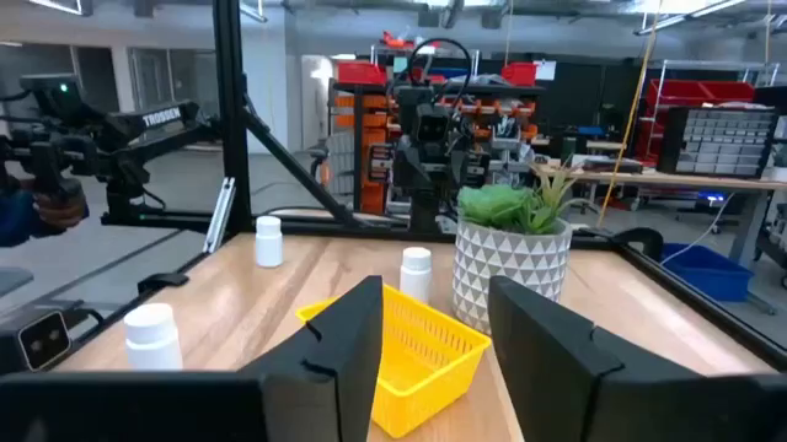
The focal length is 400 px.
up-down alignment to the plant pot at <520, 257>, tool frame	down 124 millimetres
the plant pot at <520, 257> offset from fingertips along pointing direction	281 millimetres
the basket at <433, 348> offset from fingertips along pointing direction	225 millimetres
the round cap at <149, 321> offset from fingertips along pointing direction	182 millimetres
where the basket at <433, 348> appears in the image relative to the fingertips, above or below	below
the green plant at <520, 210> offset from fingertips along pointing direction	318 millimetres
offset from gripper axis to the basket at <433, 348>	right 26 millimetres and down 196 millimetres
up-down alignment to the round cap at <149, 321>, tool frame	down 136 millimetres
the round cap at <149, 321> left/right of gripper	left
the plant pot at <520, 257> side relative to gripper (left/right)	right
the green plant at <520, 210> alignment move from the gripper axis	right 126 millimetres and down 85 millimetres
